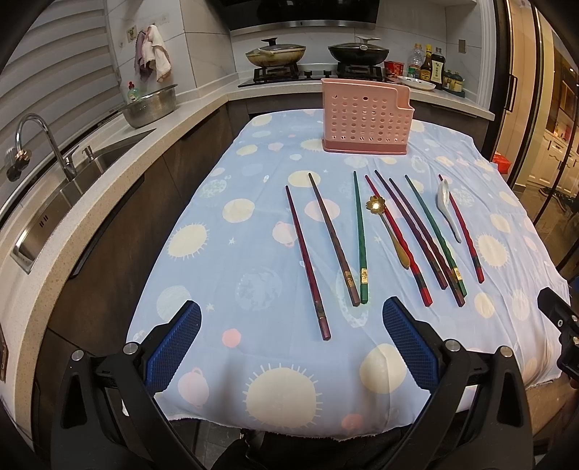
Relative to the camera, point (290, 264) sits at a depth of 0.250 m.
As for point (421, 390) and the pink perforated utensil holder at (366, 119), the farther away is the pink perforated utensil holder at (366, 119).
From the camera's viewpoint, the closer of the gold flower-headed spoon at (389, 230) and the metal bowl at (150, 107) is the gold flower-headed spoon.
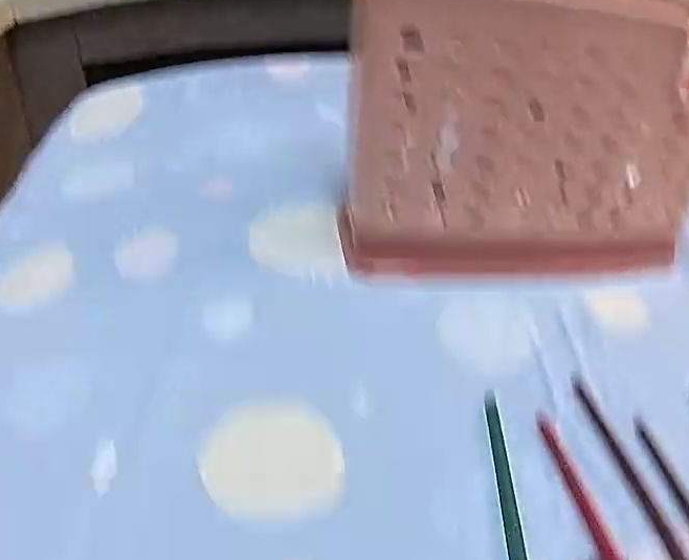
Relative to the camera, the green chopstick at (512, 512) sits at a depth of 0.210 m.
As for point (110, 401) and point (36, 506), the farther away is point (110, 401).
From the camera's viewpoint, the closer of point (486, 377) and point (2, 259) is point (486, 377).
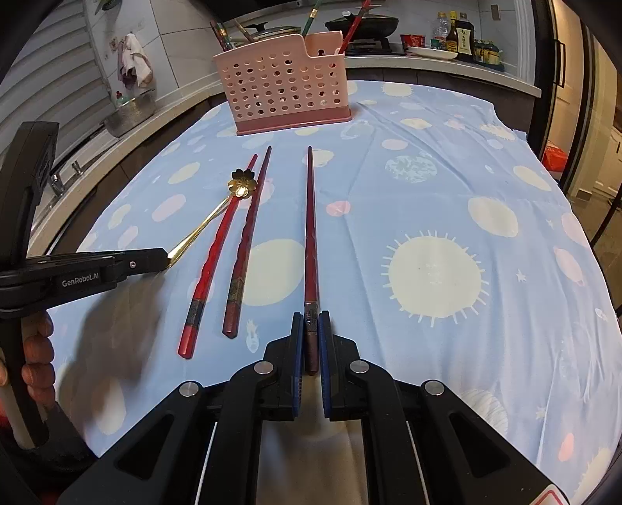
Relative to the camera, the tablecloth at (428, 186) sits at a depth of 0.189 m.
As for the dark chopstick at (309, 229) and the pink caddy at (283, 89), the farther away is the pink caddy.
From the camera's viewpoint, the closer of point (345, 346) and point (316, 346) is point (345, 346).
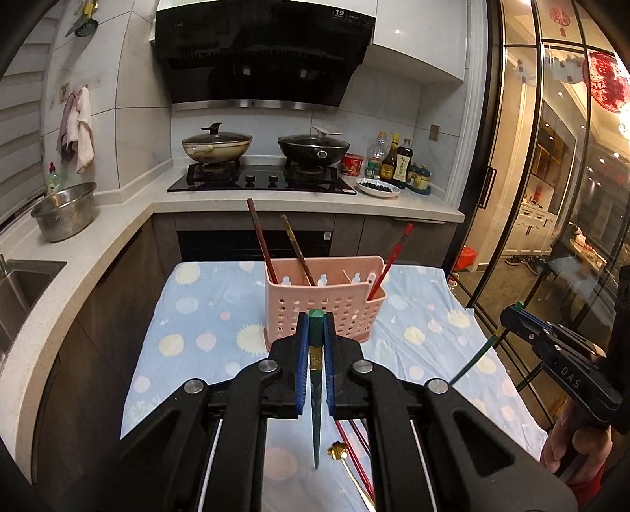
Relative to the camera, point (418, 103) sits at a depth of 1.212 m.
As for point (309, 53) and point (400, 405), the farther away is point (309, 53).
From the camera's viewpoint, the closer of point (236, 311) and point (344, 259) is point (344, 259).
